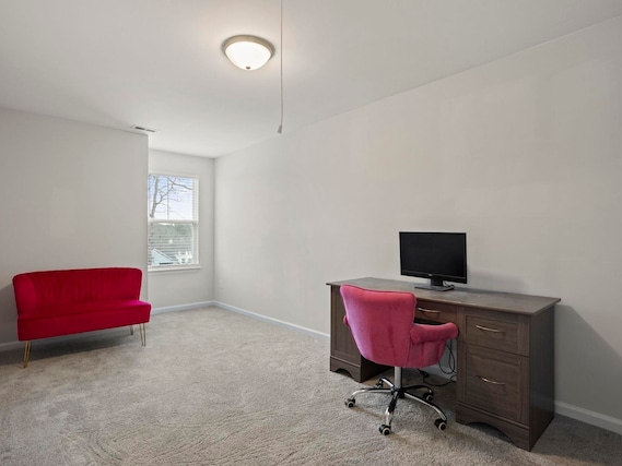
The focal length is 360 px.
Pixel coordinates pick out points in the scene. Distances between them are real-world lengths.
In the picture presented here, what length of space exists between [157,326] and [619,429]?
191 inches

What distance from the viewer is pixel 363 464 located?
205 cm

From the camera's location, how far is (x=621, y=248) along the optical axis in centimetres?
246

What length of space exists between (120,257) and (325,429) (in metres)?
3.73

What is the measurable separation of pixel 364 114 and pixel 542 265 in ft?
7.49

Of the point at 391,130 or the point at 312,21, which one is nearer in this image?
the point at 312,21

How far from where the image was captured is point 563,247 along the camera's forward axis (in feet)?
8.80

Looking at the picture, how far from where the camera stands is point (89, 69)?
119 inches

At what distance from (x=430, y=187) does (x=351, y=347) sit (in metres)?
1.66

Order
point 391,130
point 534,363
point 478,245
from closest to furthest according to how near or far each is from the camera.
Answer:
point 534,363 < point 478,245 < point 391,130

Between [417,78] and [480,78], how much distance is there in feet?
1.71

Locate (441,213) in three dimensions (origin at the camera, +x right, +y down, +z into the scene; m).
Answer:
(1.19, -0.18, 3.36)

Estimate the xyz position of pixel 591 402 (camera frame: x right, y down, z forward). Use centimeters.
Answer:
(192, 116, 256)

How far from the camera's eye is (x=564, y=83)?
2.68 meters

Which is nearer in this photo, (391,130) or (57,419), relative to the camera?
(57,419)

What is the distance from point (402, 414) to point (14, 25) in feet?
12.6

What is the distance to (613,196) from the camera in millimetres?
2488

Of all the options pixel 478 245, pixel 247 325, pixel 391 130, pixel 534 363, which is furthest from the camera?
pixel 247 325

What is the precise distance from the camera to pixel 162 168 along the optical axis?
5.82 metres

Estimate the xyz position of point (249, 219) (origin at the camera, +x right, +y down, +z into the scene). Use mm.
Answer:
(-971, -207, 5640)

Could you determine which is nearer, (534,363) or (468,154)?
(534,363)

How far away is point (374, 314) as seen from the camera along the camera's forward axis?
8.02ft

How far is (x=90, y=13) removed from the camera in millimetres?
2268
